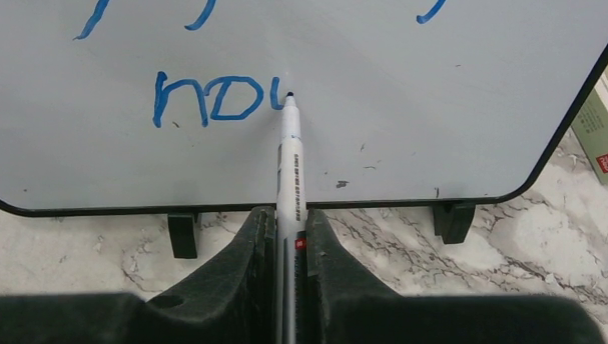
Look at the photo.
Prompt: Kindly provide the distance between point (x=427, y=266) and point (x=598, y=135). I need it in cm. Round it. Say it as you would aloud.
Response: fifteen centimetres

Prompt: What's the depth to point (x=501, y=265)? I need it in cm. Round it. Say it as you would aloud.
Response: twenty-nine centimetres

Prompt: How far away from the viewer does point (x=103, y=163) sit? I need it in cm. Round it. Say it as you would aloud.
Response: twenty-one centimetres

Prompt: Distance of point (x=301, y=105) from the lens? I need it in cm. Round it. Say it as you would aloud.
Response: twenty centimetres

